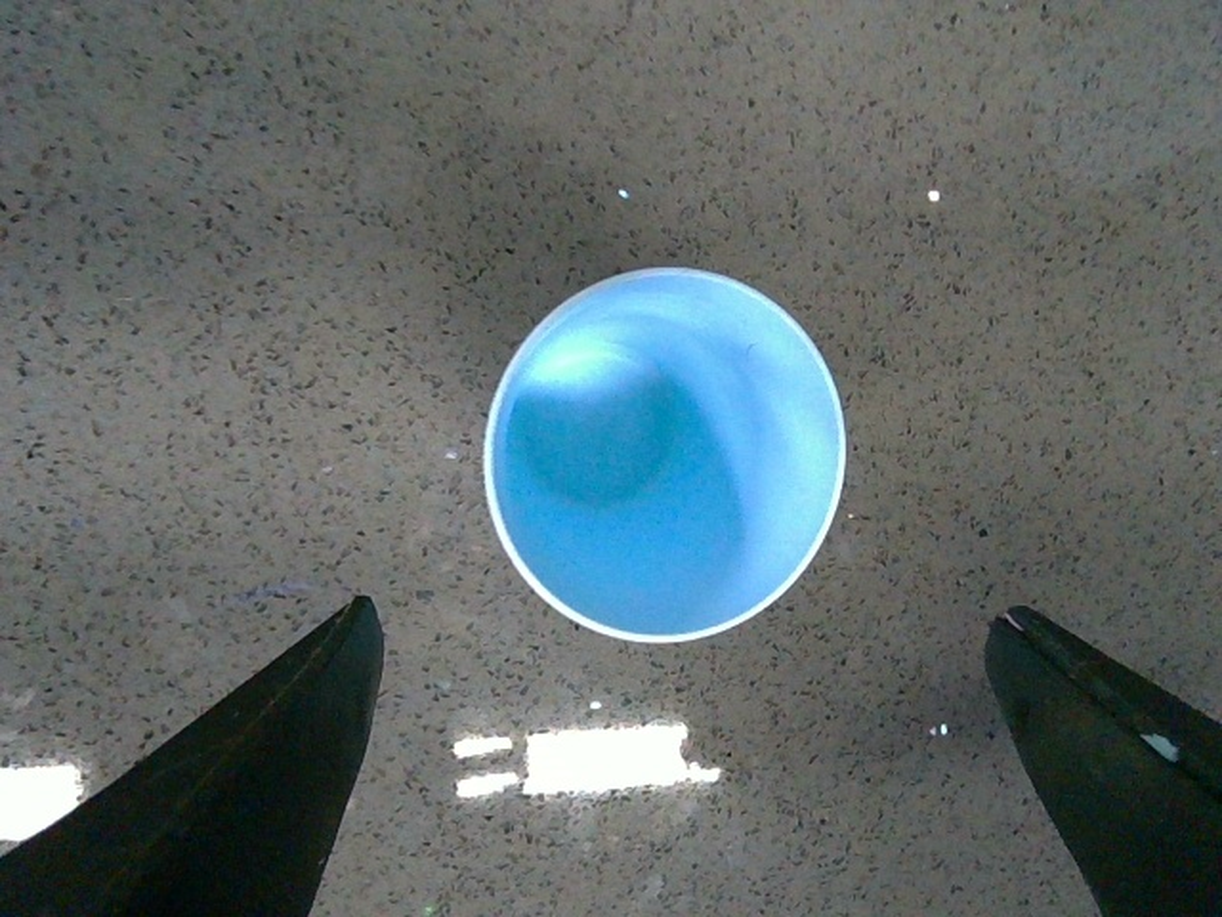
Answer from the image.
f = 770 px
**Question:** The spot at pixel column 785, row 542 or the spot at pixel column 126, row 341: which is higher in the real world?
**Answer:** the spot at pixel column 785, row 542

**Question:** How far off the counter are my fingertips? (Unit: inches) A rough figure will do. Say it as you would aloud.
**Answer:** five inches

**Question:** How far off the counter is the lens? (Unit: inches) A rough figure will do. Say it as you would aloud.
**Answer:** nine inches

